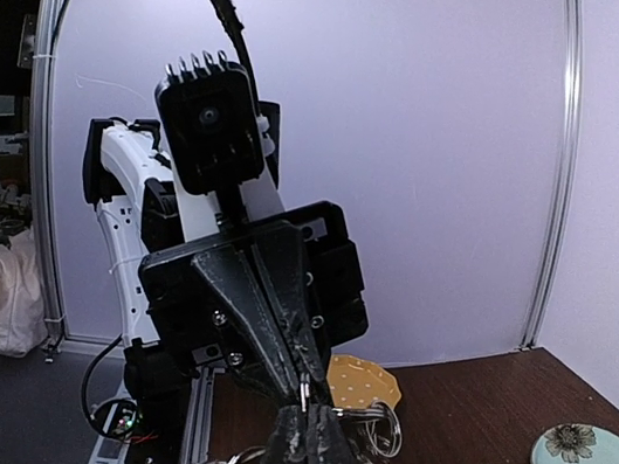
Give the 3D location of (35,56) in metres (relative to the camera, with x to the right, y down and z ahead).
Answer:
(-0.459, -0.288, 0.509)

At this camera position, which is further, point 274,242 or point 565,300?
point 565,300

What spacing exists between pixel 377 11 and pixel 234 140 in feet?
1.923

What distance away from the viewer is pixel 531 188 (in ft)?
2.429

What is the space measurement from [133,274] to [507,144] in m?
0.692

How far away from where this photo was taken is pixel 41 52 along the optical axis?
512mm

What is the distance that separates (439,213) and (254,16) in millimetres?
479

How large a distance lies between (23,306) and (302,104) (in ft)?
1.965

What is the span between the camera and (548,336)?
77.2 centimetres

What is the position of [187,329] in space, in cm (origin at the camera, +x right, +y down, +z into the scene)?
(-5.6, 4.5, 17.5)

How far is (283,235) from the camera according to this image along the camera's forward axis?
6.30 inches

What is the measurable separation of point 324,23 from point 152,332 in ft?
1.753

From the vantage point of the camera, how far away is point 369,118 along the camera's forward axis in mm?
651

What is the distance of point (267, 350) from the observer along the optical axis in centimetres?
11.7

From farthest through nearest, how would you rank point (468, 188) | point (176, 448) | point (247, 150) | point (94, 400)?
point (468, 188)
point (94, 400)
point (176, 448)
point (247, 150)

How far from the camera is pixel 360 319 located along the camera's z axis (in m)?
0.193

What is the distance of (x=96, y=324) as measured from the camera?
66.7 cm

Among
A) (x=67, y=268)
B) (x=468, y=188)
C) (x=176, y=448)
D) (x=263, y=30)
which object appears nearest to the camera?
(x=176, y=448)

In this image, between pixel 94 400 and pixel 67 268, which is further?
pixel 67 268

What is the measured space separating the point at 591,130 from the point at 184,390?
0.909 m

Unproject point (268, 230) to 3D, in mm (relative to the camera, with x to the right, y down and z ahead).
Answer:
(-17, 0, 169)

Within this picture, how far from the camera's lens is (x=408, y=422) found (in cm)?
55.4

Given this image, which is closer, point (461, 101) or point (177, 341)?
point (177, 341)
